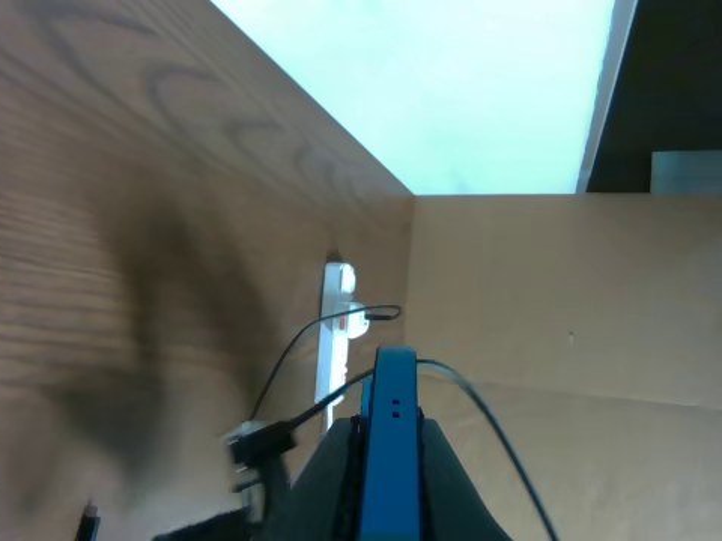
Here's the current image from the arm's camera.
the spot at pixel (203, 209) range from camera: 47.1 cm
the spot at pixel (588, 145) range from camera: 72.5 cm
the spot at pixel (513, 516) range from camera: 95.2 cm
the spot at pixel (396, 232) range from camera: 102.8 cm
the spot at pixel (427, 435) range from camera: 8.2 cm
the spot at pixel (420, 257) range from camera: 111.2 cm
